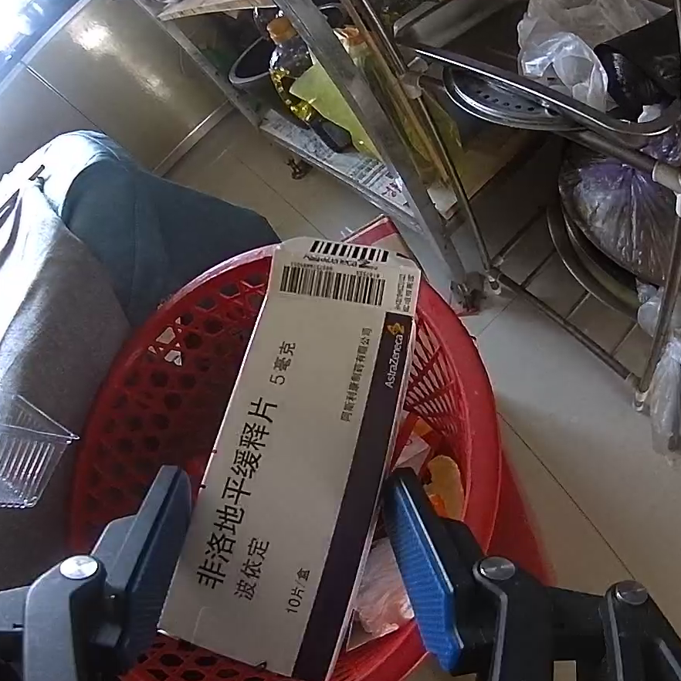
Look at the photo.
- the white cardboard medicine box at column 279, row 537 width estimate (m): 0.045
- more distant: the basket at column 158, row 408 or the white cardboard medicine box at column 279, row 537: basket
